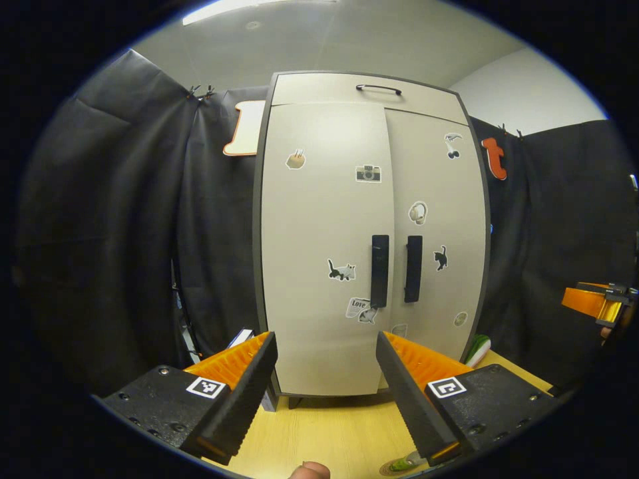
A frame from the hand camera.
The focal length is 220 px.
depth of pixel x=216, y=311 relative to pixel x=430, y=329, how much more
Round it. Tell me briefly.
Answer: Something like 34 centimetres.
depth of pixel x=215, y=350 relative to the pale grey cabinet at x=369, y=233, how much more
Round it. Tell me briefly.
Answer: Something like 34 centimetres.
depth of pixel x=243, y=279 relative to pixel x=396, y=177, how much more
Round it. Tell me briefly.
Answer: Something like 36 centimetres.
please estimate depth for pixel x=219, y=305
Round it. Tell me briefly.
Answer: 73 centimetres or so.
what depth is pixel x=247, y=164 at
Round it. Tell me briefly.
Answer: Roughly 70 centimetres.
